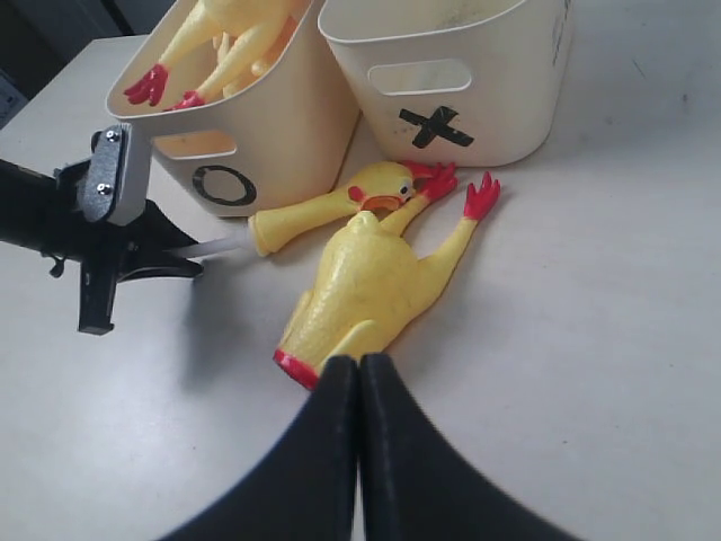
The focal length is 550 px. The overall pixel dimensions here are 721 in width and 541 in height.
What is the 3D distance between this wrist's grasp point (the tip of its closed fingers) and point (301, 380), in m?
0.256

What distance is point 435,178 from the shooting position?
1.556ft

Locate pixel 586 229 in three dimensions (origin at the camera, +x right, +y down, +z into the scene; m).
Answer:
(0.166, -0.013, 0.408)

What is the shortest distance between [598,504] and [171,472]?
28.3 centimetres

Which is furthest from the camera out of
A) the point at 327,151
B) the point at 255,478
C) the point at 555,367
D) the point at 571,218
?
the point at 327,151

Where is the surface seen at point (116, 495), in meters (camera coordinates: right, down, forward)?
(-0.176, 0.181, 0.407)

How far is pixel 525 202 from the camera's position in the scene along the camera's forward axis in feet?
1.452

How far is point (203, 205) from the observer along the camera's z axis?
0.544m

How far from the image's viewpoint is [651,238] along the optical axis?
1.266 feet

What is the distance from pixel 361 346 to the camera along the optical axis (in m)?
0.364

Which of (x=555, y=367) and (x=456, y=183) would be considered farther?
(x=456, y=183)

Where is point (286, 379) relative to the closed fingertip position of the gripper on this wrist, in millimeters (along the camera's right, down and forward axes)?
(-54, 68, 297)

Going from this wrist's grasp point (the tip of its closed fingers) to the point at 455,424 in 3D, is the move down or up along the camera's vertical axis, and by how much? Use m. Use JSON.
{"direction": "down", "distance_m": 0.081}

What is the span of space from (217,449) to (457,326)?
0.634 feet

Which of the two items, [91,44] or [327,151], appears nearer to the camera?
[327,151]

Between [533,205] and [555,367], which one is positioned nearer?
[555,367]

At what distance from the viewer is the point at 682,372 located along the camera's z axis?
1.073 feet

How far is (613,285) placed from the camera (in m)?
0.374

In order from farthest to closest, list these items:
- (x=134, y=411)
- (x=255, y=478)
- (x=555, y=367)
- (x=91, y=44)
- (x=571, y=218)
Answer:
1. (x=91, y=44)
2. (x=134, y=411)
3. (x=571, y=218)
4. (x=555, y=367)
5. (x=255, y=478)

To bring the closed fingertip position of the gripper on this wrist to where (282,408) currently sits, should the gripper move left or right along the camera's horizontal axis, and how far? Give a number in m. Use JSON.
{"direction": "left", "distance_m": 0.055}

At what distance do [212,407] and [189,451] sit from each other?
3.4 centimetres

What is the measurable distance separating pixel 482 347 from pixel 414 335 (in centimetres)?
5.1

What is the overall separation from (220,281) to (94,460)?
172mm

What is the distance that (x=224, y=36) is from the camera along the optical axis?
493 mm

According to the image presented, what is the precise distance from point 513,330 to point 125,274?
0.951 feet

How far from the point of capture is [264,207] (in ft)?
1.703

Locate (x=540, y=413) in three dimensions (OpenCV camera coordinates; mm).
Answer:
(110, 101, 340)
